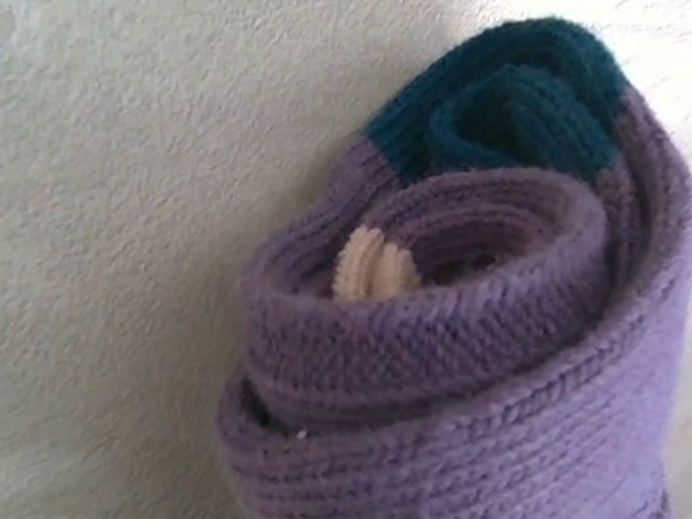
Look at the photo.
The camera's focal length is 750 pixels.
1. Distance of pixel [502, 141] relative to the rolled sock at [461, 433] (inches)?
2.0 in
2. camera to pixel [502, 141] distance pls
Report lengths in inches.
4.0 in
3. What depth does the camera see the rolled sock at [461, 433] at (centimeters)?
6.1 cm
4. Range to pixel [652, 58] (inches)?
5.8 in
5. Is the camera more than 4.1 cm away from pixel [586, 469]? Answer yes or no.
Yes
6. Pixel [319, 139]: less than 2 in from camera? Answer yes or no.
No
